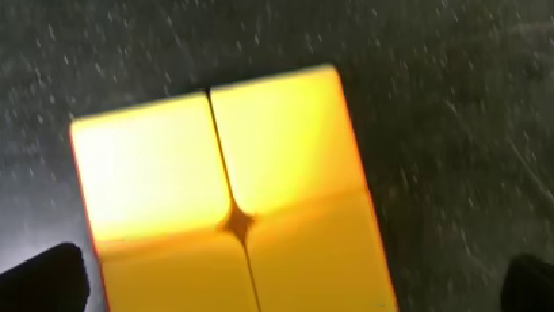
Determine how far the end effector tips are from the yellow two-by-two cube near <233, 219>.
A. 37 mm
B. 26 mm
B. 26 mm
